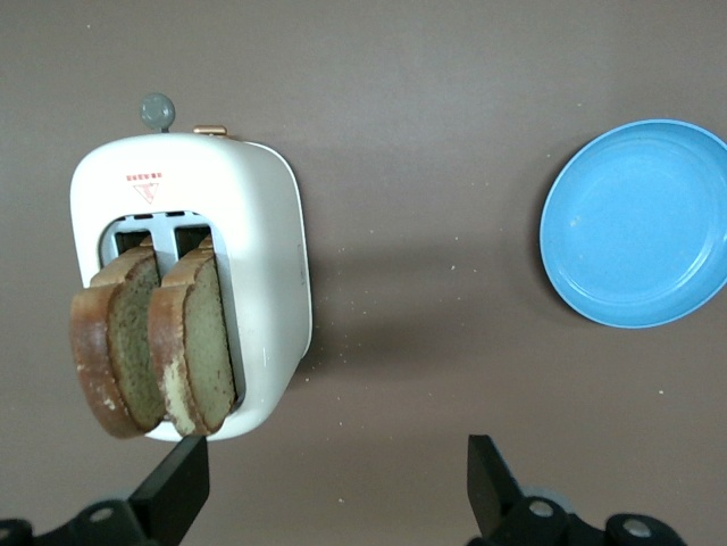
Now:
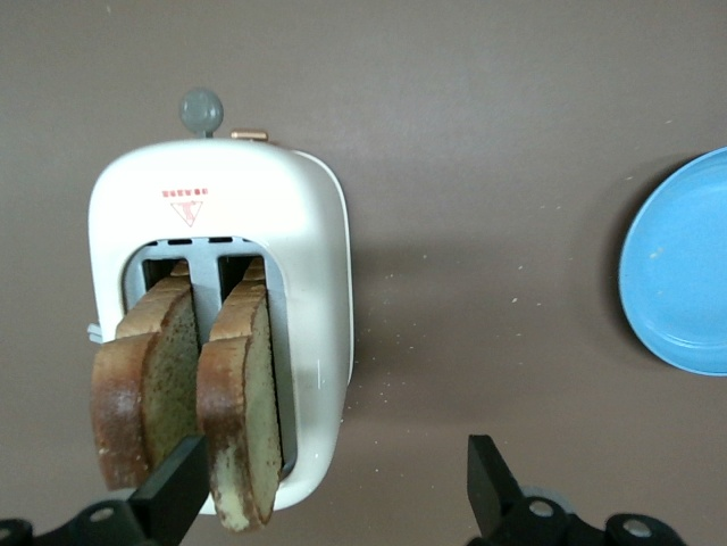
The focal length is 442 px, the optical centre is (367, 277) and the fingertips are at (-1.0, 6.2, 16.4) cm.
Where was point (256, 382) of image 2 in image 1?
[201, 321]
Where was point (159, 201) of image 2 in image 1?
[124, 184]
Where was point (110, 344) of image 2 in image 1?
[85, 290]
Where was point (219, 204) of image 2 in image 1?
[172, 185]
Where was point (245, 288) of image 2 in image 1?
[197, 252]
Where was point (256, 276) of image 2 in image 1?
[209, 245]
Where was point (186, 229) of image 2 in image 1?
[147, 205]
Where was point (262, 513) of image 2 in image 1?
[208, 422]
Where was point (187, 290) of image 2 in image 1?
[151, 255]
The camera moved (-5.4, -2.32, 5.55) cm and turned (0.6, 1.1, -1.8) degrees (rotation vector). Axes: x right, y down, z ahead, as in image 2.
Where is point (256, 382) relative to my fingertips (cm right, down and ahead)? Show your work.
In image 1: (201, 321)
Lens distortion: small
Without the rotation = (201, 321) rotated by (-0.6, -1.1, 1.8) degrees = (190, 321)
Shift in x = 190 - 256 = -66 px
Pixels from centre = 190 - 367 = -177 px
Depth = (focal length * move right - pixels from centre * move ahead) / shift = (442 * (-5.4) - (-177) * 5.55) / (-66) = (-2386.8 - (-982.35)) / (-66) = -1404.45 / (-66) = 21.3 cm
Right of the camera = (x - centre x) * depth / focal length = (256 - 367) * 21.3 / 442 = -5.3 cm
Down from the camera = (y - centre y) * depth / focal length = (382 - 277) * 21.3 / 442 = 5.1 cm
From the fingertips = (right, down, depth) - fingertips = (-5.3, 5.1, 21.3) - (-1.0, 6.2, 16.4) = (-4.3, -1.1, 4.9) cm
Between the fingers? no
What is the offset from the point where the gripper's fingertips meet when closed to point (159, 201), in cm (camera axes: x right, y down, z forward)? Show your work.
In image 1: (124, 184)
Lens distortion: small
Without the rotation = (124, 184) rotated by (-0.6, -1.1, 1.8) degrees = (116, 180)
Shift in x = 116 - 159 = -43 px
Pixels from centre = 116 - 367 = -251 px
Depth = (focal length * move right - pixels from centre * move ahead) / shift = (442 * (-5.4) - (-251) * 5.55) / (-43) = (-2386.8 - (-1393.05)) / (-43) = -993.75 / (-43) = 23.1 cm
Right of the camera = (x - centre x) * depth / focal length = (159 - 367) * 23.1 / 442 = -10.9 cm
Down from the camera = (y - centre y) * depth / focal length = (201 - 277) * 23.1 / 442 = -4.0 cm
From the fingertips = (right, down, depth) - fingertips = (-10.9, -4.0, 23.1) - (-1.0, 6.2, 16.4) = (-9.9, -10.2, 6.7) cm
Between the fingers? no
